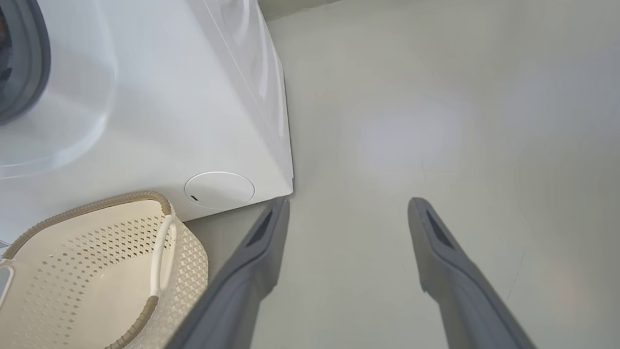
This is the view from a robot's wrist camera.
Prompt: Can you tell how far the grey seal near (40, 48) is from the camera in centimeters?
Response: Approx. 29.6 cm.

Prompt: Distance between the grey seal near (40, 48) and the spot at (445, 111) please
Give it in centimeters.
Response: Approx. 55.6 cm.

Prompt: Between the spot at (609, 298) and the spot at (296, 85), how much farther out is the latter in centimeters?
Response: Approx. 37.8 cm.

Prompt: Find the depth of the spot at (88, 244). Give it in centimeters.
Response: Approx. 49.6 cm.

Prompt: Estimate the true distance between the spot at (88, 244) and the spot at (156, 276). Give it in centimeters.
Response: Approx. 23.6 cm.

Prompt: In terms of distance to the camera, which is greater: the spot at (81, 77) or the spot at (619, 151)?
Response: The spot at (619, 151).

